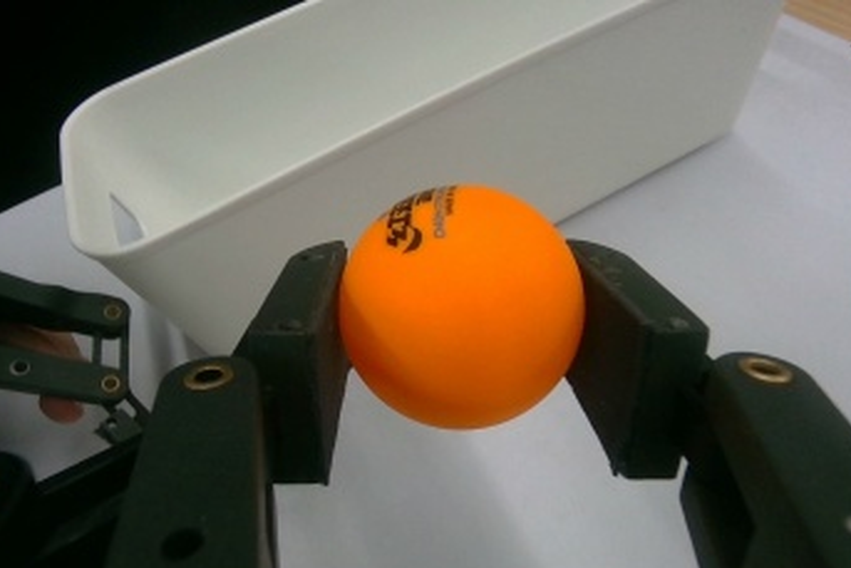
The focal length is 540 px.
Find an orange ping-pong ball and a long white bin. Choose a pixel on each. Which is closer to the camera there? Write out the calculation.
Orange ping-pong ball: at (460, 303), depth ≈ 8.1 cm
Long white bin: at (388, 137), depth ≈ 16.7 cm
Comparison: 8.1 < 16.7
Closer to the camera: orange ping-pong ball
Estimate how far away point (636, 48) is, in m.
0.187
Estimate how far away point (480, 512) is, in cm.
18.3
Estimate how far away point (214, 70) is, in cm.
22.1
